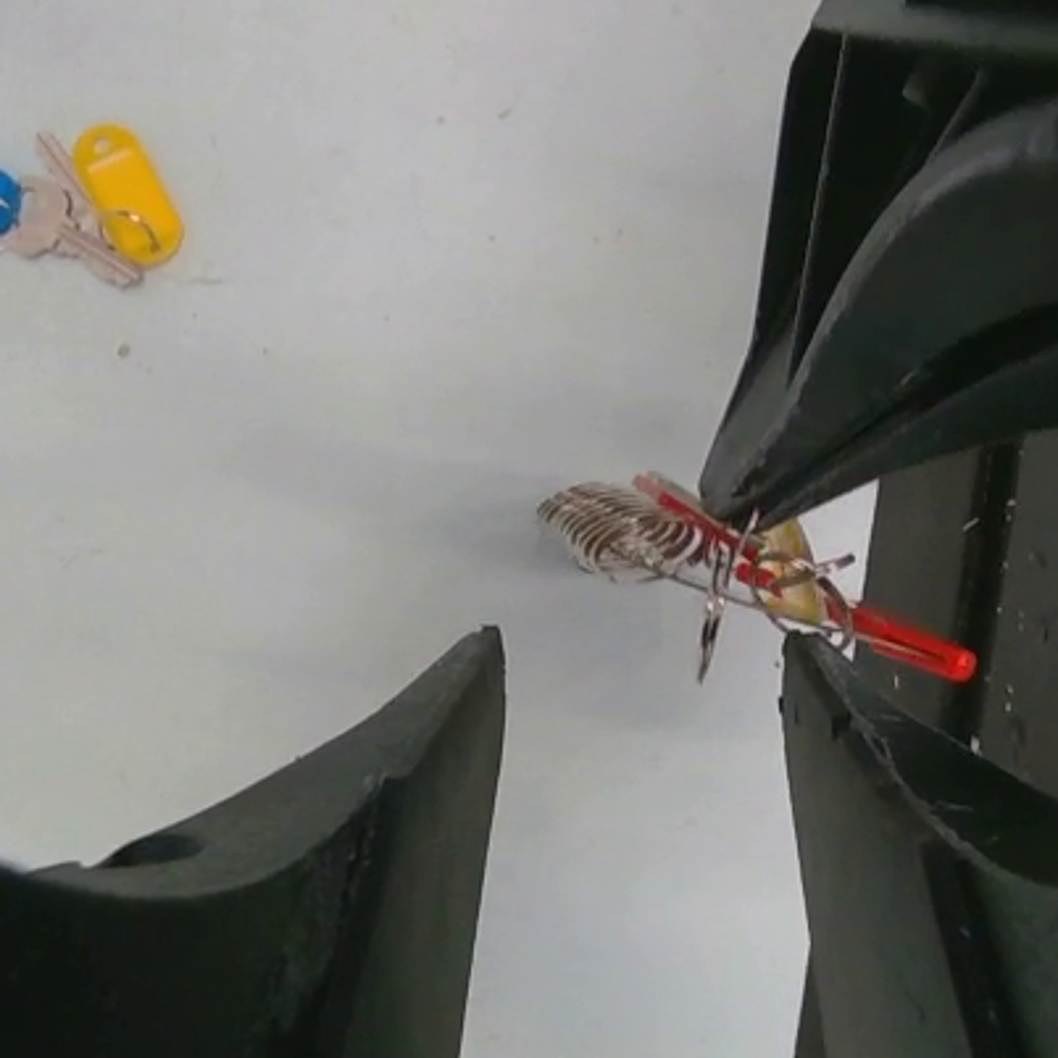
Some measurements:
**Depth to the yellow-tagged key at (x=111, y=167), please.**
12.8in

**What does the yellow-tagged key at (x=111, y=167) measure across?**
0.8in

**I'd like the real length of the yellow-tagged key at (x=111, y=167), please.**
1.9in

